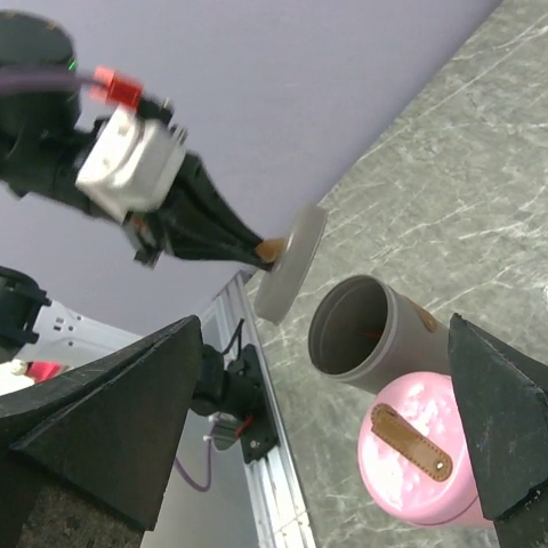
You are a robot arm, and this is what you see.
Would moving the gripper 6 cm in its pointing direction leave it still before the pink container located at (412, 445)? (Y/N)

N

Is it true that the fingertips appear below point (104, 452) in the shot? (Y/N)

N.

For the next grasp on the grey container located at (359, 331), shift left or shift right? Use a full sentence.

To reach the grey container located at (359, 331), the hand has to go right.

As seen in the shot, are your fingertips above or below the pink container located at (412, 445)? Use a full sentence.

The fingertips appear above the pink container located at (412, 445) in the shot.

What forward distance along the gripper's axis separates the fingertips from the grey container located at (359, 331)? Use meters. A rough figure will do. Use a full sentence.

For the fingertips to be even with the grey container located at (359, 331), the arm must advance 0.19 m.

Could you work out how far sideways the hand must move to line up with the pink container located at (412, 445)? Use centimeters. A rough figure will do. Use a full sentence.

The TCP must translate sideways to align with the pink container located at (412, 445), by 6 cm right.

